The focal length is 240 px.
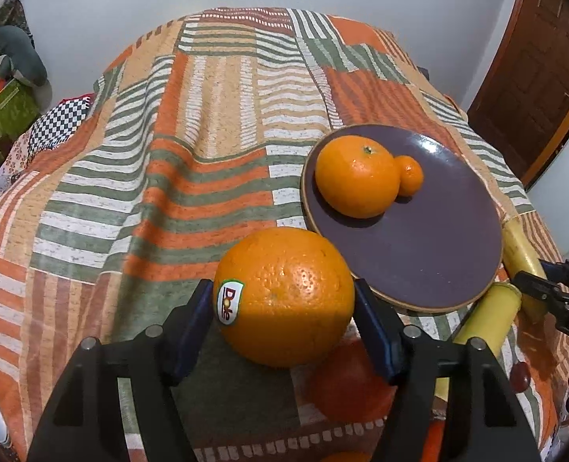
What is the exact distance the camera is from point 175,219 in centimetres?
16.8

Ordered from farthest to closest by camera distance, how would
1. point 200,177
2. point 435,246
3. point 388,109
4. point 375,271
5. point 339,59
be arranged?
point 339,59 → point 388,109 → point 200,177 → point 435,246 → point 375,271

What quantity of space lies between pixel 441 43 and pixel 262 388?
1.951 metres

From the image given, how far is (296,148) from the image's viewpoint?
0.683 feet

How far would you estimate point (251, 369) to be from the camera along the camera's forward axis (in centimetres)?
11.9

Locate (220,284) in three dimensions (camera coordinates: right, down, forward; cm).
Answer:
(-2.7, 2.2, 9.8)

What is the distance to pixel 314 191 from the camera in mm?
177

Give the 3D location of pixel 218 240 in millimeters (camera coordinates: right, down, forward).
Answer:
(-45, 7, 164)

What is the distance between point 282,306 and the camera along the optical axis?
3.45 inches

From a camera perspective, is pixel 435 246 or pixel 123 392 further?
pixel 435 246

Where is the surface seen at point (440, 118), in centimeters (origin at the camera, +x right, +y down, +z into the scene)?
(26.1, -18.4, 31.2)

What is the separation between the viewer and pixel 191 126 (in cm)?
19.6

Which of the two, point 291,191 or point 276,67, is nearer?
point 291,191

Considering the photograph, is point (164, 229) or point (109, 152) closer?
point (164, 229)

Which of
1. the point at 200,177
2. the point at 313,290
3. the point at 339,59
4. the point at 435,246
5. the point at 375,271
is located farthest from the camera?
the point at 339,59

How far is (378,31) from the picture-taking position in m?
0.434

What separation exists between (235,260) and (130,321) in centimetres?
8.7

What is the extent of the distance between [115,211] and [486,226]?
1.072 ft

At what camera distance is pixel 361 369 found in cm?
9.1

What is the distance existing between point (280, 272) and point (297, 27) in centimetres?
49.1

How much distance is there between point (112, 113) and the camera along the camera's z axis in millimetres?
243

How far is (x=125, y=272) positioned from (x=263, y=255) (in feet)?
0.292

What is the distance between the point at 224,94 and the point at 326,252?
24.8 centimetres
